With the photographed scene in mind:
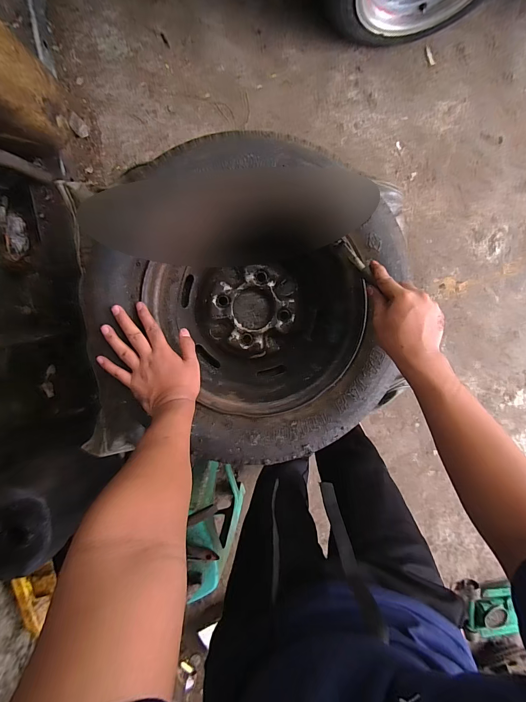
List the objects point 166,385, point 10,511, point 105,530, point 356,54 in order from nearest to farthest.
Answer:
point 105,530, point 166,385, point 10,511, point 356,54

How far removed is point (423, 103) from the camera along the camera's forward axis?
3.536 ft

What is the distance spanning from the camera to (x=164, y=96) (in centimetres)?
100.9

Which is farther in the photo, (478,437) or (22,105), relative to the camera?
(22,105)

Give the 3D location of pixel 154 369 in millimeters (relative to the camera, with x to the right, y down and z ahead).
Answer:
(-151, 26, 448)

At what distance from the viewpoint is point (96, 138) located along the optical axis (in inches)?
39.32

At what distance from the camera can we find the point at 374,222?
46.7 centimetres

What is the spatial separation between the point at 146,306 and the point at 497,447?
18.37 inches

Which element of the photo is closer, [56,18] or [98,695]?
[98,695]

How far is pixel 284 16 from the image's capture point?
3.235ft

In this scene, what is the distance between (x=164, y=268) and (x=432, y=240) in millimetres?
1036

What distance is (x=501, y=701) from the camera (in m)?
0.203

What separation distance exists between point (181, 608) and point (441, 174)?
1.378 metres

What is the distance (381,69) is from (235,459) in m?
1.286

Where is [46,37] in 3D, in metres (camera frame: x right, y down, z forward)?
(-0.621, -0.897, 0.924)

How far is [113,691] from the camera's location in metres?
0.164

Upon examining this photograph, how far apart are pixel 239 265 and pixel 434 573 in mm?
597

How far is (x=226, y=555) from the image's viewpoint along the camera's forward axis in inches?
32.50

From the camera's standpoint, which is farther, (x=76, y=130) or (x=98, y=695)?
(x=76, y=130)

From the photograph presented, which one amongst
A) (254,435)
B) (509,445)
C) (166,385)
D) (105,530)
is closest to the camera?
(105,530)

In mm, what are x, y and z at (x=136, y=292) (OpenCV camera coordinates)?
(-182, -85, 465)

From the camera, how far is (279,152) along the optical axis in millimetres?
439

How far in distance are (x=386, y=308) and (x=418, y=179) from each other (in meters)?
0.950
